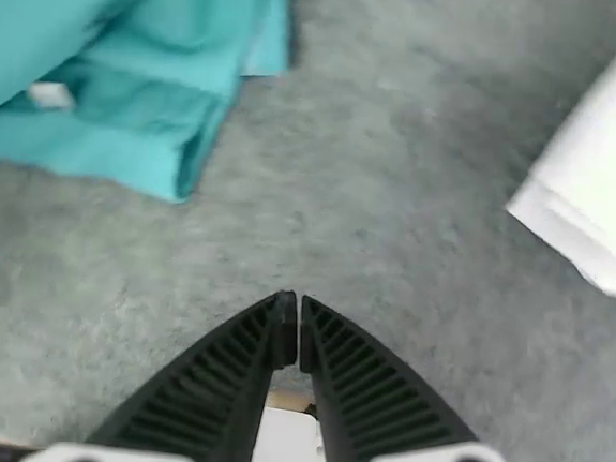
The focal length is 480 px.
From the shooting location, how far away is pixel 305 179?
229 millimetres

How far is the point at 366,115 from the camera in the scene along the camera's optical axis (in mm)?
222

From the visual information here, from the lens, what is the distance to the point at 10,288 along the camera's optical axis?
9.56 inches

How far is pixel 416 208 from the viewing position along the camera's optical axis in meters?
0.23

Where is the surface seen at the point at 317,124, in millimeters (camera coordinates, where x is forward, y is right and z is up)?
(223, 4, 49)

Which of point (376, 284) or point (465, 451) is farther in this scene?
point (376, 284)

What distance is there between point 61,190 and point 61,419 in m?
0.12

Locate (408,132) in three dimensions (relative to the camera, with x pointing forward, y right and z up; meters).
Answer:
(0.223, 0.047, 0.046)

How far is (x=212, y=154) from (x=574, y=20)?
6.87 inches

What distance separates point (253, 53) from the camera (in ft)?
0.70

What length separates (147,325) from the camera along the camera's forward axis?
24.6 centimetres

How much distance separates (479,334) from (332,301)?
0.08 m

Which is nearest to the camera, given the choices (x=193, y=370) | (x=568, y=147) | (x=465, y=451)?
(x=465, y=451)

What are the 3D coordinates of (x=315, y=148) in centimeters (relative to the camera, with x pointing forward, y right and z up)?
(22.6, 0.4, 3.9)

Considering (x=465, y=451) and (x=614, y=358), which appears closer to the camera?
(x=465, y=451)

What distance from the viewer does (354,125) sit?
0.732 ft

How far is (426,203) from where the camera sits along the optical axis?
0.23 meters

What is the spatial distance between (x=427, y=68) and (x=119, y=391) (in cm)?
22.0

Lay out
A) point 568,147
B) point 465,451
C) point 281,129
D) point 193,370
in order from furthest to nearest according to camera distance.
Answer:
1. point 281,129
2. point 568,147
3. point 193,370
4. point 465,451

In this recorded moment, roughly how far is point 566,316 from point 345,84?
16.0 centimetres

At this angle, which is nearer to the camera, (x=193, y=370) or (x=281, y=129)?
(x=193, y=370)

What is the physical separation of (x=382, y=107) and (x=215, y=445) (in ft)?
0.57

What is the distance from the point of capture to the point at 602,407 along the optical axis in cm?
25.2
